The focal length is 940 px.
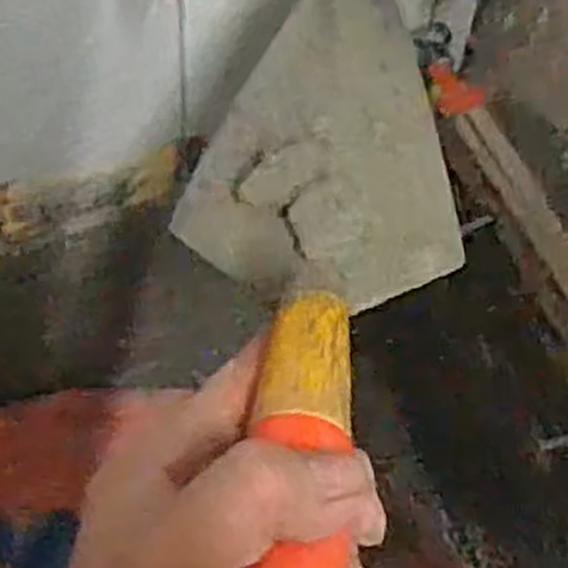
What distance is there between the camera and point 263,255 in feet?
1.182

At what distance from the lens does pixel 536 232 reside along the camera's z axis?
54.5 centimetres

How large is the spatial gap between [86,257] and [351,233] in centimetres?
33.4

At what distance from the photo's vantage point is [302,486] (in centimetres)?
22.1

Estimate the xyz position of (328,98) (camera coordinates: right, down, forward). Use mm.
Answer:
(17, -73, 394)

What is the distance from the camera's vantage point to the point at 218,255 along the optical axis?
1.190ft

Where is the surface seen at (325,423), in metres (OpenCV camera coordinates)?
(0.012, 0.039, 0.263)

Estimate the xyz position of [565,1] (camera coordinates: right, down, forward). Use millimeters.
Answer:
(138, -138, 507)

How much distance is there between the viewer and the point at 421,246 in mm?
370

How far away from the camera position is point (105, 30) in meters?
0.486

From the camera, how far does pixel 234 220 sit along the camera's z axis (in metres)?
0.362

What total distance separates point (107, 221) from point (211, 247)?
26.1cm

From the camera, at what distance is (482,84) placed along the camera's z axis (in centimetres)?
59.3

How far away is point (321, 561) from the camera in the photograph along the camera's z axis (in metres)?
0.234
